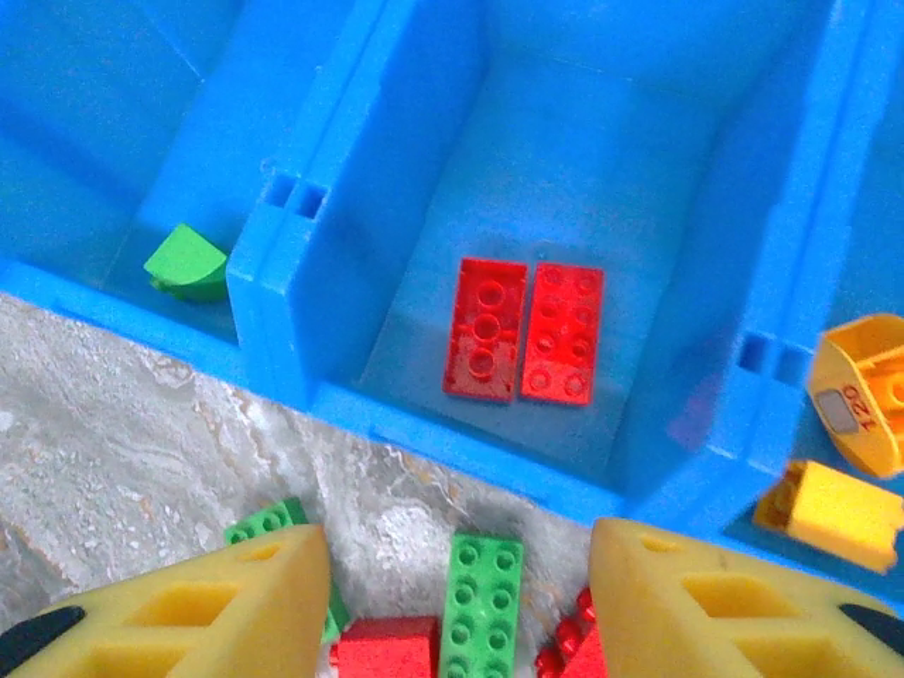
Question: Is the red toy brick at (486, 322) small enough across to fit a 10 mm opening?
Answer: no

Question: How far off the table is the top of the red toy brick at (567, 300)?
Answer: Its top is 26 mm up.

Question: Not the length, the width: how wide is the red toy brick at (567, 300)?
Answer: roughly 32 mm

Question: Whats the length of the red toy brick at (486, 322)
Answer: About 63 mm.

